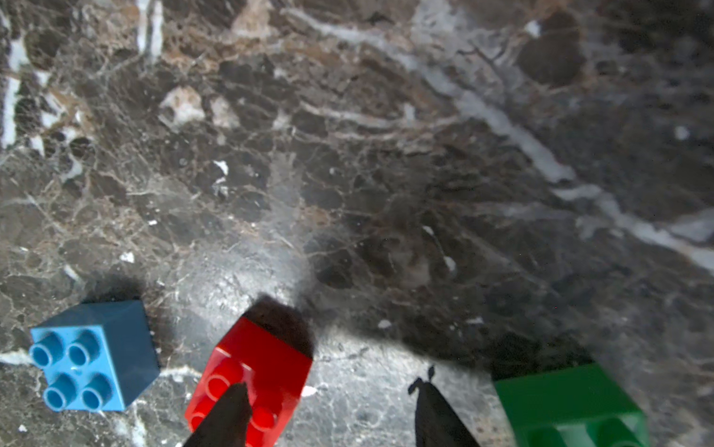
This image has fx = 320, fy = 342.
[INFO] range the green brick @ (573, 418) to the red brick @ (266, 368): 8.9 centimeters
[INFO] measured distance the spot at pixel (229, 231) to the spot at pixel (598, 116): 11.6 centimeters
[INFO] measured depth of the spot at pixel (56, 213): 11.5 centimeters
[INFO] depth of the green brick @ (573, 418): 9.3 centimeters
